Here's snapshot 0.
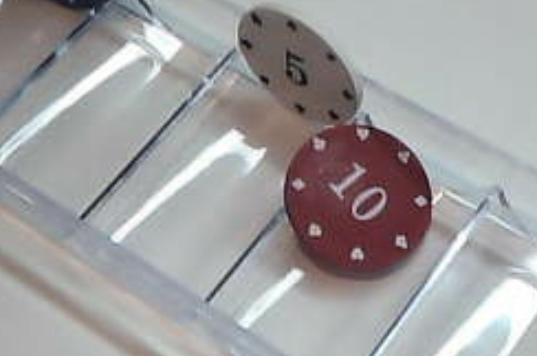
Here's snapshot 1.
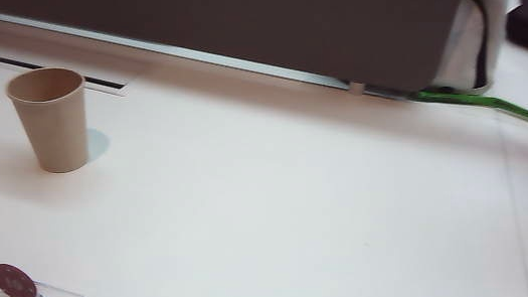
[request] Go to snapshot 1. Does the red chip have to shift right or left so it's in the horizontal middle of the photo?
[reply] right
